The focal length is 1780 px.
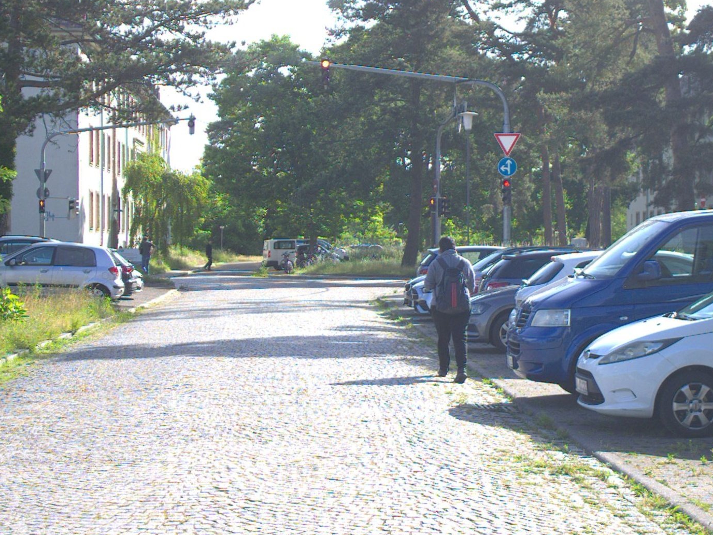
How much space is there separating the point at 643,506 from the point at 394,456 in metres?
2.44

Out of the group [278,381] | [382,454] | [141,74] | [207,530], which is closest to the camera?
[207,530]

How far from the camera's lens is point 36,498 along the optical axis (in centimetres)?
1053

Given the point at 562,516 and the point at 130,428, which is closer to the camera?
the point at 562,516

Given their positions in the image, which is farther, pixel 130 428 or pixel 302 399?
pixel 302 399

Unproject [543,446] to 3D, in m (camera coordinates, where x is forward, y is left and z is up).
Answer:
(14.44, -1.51, -1.44)

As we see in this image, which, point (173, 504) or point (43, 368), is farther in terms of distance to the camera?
point (43, 368)

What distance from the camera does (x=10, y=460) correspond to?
498 inches

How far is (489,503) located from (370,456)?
246 centimetres

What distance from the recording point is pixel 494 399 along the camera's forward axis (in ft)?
61.5

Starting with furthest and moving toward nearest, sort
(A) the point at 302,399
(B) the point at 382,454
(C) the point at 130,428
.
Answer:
1. (A) the point at 302,399
2. (C) the point at 130,428
3. (B) the point at 382,454

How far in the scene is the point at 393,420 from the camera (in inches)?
621

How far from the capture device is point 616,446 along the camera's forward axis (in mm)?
14303

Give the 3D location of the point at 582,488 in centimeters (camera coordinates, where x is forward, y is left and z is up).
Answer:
(1209, -154, -149)

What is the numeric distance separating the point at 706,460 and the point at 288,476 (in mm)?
3585

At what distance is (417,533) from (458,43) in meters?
70.9

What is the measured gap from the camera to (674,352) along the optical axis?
14.9m

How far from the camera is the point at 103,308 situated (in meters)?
33.7

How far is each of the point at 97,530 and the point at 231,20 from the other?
54143mm

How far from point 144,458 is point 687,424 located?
475cm

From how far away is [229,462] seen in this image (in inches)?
487

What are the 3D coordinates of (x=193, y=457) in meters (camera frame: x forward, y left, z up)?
(12.71, 1.17, -1.35)

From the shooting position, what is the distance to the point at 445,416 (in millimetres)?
16498
